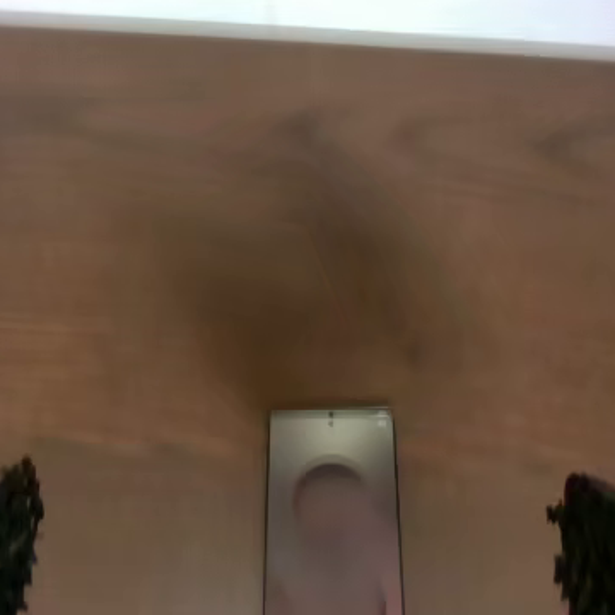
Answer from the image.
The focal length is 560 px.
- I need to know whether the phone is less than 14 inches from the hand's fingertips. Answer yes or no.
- Yes
